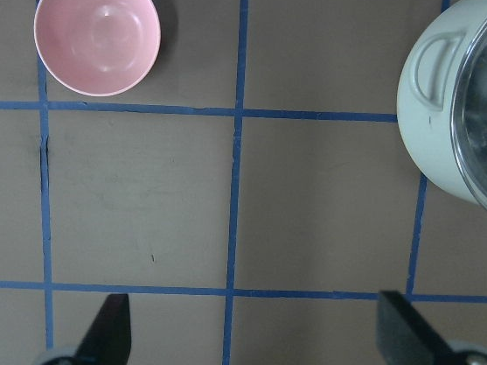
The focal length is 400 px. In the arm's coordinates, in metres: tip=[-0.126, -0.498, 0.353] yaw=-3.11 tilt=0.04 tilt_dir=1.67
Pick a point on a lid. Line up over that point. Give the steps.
Lid: pixel (477, 167)
Where the gripper would land: (228, 160)
Gap right in the image ≈ 0.237 m
Gap up in the image ≈ 0.011 m
Image right, in the arm's axes = (cos(yaw), sin(yaw)) = (cos(-3.11), sin(-3.11)) = (-1.000, -0.032)
Image up, in the arm's axes = (-sin(yaw), cos(yaw)) = (0.032, -1.000)
Move = gap right * image right + gap up * image up = 0.237 * (-1.000, -0.032) + 0.011 * (0.032, -1.000) = (-0.237, -0.019) m
Target = tip + move = (-0.126, -0.498) + (-0.237, -0.019) = (-0.363, -0.517) m
Distance to move = sqrt((-0.237)^2 + (-0.019)^2) = 0.238 m
Lined up before moving (within 0.02 m)? 0.238 >= 0.02, so no
